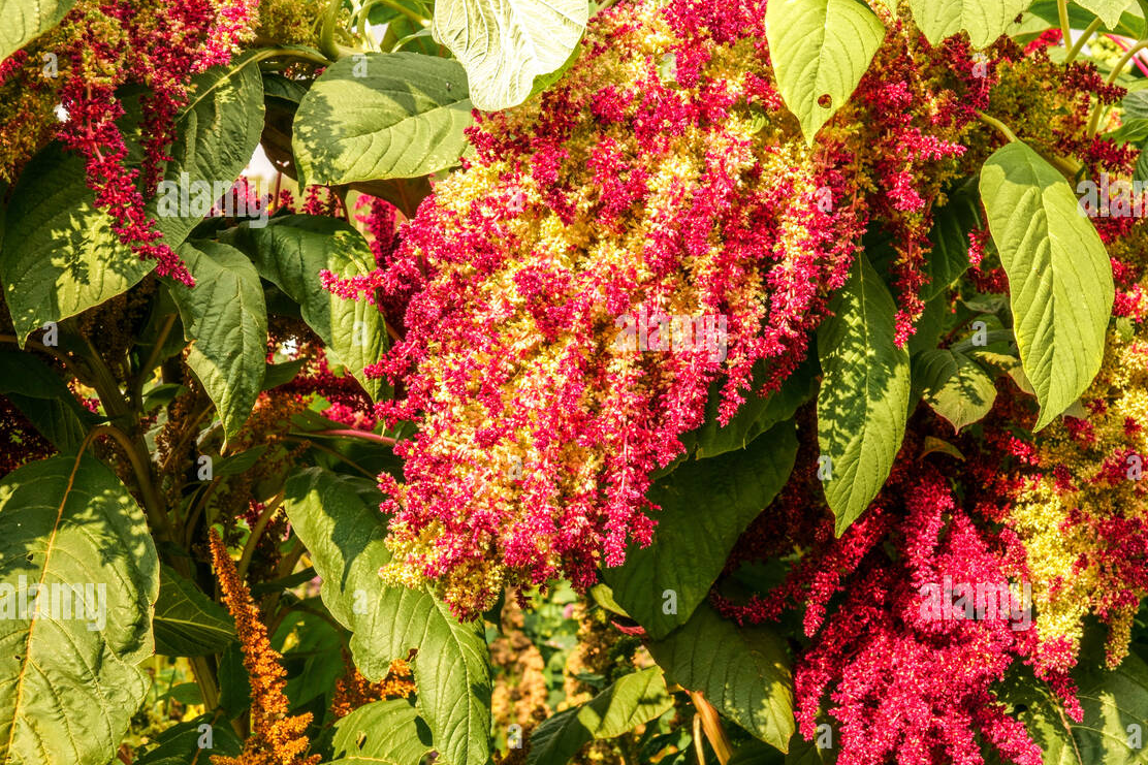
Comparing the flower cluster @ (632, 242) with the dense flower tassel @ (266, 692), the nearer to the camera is the flower cluster.
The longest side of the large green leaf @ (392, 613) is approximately 19.5 centimetres.
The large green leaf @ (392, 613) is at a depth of 95.1 centimetres.
